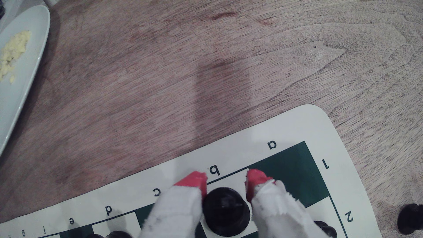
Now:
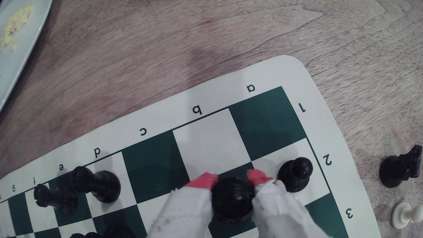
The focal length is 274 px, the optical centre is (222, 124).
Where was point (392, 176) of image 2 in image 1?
[409, 225]
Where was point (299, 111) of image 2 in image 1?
[323, 168]
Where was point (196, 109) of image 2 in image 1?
[213, 169]
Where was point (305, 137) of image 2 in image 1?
[328, 195]
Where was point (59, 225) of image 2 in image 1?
out of view
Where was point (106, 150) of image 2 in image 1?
[118, 209]
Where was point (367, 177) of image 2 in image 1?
[385, 228]
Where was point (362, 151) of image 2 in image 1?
[382, 203]
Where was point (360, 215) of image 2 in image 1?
out of view
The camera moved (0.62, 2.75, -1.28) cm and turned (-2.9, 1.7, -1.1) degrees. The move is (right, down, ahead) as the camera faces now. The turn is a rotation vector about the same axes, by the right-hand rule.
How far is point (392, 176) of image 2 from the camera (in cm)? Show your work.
Same point in image 1: (409, 225)
Lens distortion: too large to triangulate
Depth by eye ≈ 13.4 cm
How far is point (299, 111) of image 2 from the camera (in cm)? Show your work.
Same point in image 1: (323, 168)
Lens distortion: too large to triangulate
Depth by eye ≈ 16.5 cm
